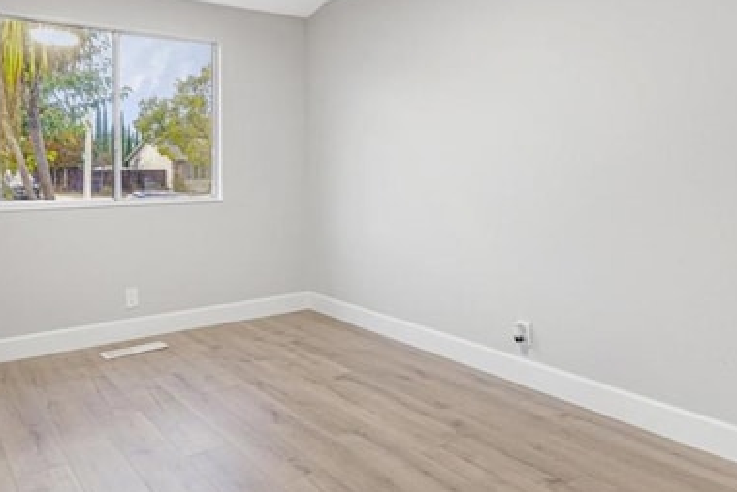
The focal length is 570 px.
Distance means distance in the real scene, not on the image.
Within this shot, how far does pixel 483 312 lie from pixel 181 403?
1.78 meters

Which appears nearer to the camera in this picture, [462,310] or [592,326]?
[592,326]

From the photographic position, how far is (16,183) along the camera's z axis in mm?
3343

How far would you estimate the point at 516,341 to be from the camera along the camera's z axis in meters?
3.34

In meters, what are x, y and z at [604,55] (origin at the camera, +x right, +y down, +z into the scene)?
(1.11, -0.93, 2.84)

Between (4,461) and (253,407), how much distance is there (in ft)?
3.67

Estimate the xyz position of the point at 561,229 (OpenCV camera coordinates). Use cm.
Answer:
(97, -10, 310)

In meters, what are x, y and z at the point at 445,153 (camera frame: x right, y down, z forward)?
(0.46, -0.59, 3.62)

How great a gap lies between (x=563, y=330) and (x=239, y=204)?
2464 mm

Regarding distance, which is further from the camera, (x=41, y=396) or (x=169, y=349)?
(x=169, y=349)

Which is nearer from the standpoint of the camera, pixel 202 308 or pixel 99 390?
pixel 99 390

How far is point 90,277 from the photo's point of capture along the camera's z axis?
143 inches

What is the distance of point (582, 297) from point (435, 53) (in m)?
1.69

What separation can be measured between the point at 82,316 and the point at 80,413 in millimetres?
1106

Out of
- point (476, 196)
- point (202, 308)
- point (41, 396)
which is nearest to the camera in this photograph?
point (41, 396)

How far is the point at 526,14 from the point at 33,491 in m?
3.19

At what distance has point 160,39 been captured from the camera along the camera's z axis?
387cm

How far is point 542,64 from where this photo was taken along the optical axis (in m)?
3.08

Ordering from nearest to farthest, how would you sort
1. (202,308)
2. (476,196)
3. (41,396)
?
(41,396) < (476,196) < (202,308)

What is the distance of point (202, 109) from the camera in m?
4.19

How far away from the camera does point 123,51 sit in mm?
3685

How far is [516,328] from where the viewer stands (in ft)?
10.9

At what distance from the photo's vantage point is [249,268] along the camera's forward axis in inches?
177
